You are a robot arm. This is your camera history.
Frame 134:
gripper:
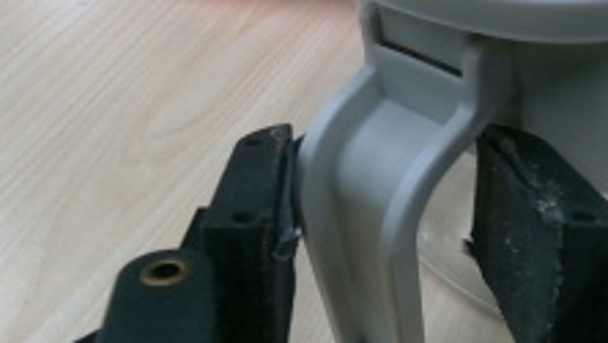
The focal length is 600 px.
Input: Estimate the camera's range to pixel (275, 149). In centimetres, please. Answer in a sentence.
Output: Relative to the camera, pixel (275, 149) sits at a depth of 9.5 centimetres.
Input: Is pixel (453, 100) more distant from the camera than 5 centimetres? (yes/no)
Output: yes
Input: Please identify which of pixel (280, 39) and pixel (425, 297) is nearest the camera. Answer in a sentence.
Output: When pixel (280, 39) and pixel (425, 297) are compared by distance to the camera, the closer is pixel (425, 297).
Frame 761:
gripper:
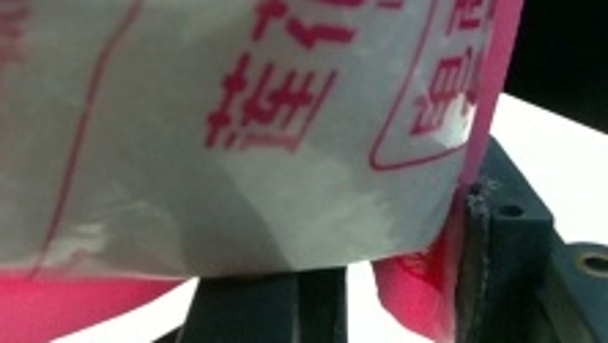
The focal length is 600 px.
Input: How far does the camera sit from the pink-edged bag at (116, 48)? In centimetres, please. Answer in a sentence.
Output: The z-distance from the camera to the pink-edged bag at (116, 48) is 4.6 centimetres.
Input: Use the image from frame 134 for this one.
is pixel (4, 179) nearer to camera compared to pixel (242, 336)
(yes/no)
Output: no
